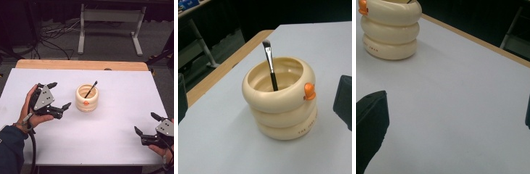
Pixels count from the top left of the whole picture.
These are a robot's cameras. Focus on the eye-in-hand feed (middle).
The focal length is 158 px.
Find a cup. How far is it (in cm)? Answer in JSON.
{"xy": [280, 99], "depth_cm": 18.9}
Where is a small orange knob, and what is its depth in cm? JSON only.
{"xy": [310, 91], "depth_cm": 18.6}
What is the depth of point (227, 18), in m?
2.526
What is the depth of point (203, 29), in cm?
225.9
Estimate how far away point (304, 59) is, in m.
0.392
